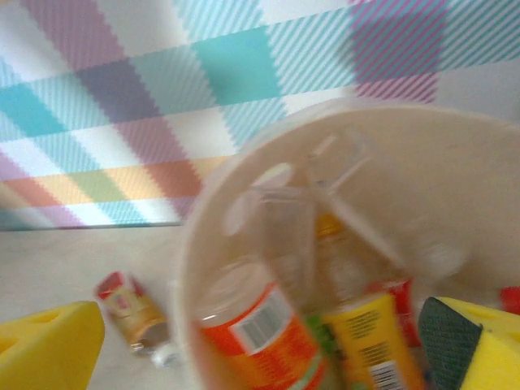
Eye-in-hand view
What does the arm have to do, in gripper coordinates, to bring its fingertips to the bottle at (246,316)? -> Move the gripper 0.7 cm to the left, 7.1 cm down and 6.7 cm forward.
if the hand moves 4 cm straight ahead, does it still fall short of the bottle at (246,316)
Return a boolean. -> True
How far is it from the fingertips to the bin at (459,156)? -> 24.1 cm in a straight line.
